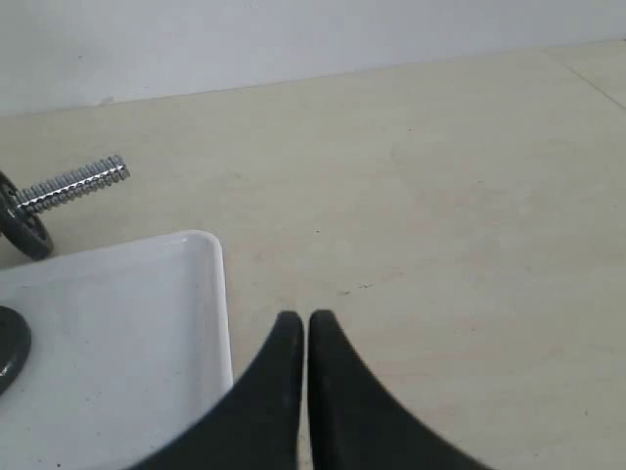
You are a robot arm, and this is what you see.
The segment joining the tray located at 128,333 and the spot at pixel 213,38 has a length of 15.9 inches.
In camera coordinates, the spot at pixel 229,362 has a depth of 11.8 inches.
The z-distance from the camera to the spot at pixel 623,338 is 11.6 inches.
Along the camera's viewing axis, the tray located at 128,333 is 13.3 inches out.
